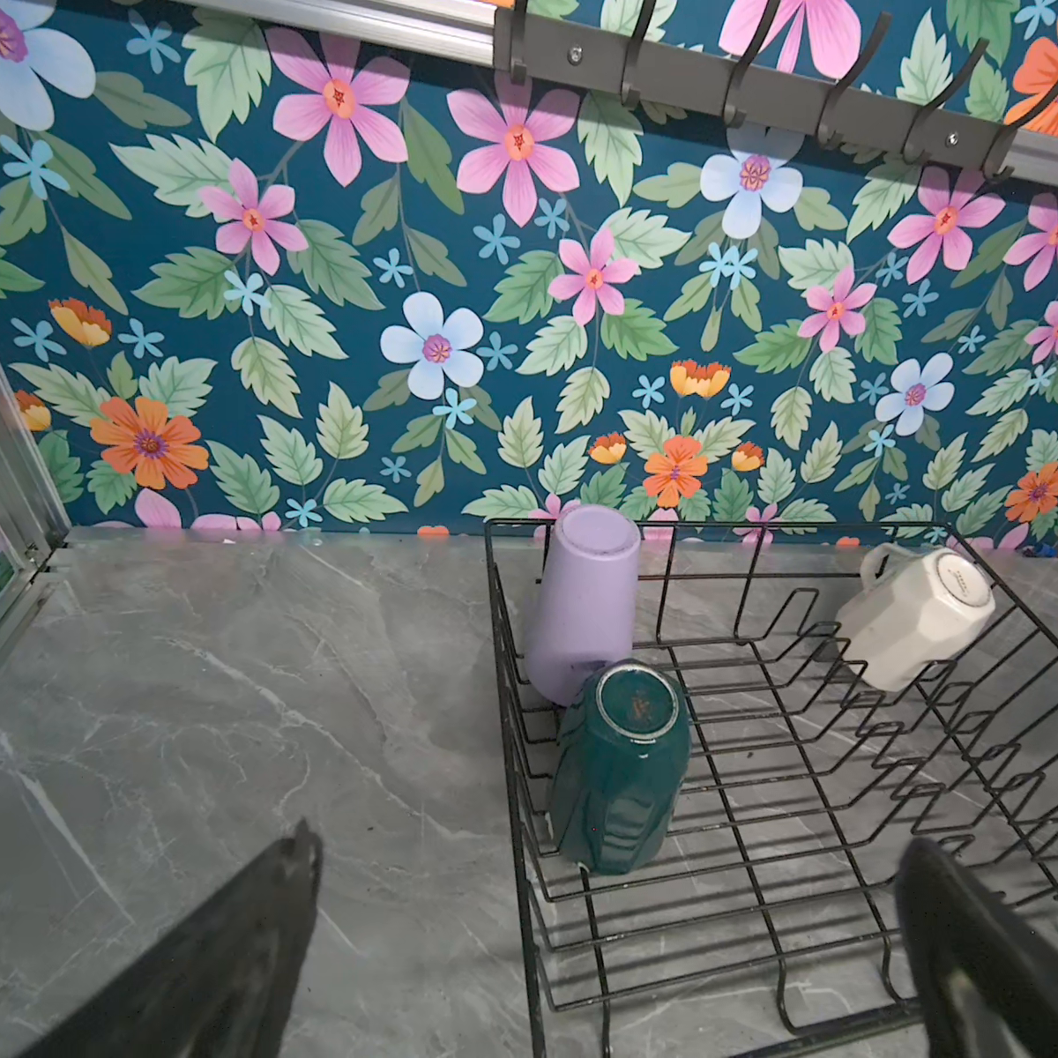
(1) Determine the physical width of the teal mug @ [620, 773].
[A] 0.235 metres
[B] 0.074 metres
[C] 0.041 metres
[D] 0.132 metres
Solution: B
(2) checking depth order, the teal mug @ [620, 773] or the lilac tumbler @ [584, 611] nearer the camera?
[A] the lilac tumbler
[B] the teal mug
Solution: B
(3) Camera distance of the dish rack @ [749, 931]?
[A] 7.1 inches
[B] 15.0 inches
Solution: B
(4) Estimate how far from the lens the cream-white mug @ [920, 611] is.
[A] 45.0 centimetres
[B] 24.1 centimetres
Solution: A
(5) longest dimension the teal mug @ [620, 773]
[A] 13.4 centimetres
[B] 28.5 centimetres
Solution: A
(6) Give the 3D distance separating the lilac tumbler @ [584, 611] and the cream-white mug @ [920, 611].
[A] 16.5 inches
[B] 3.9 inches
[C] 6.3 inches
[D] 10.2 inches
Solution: D
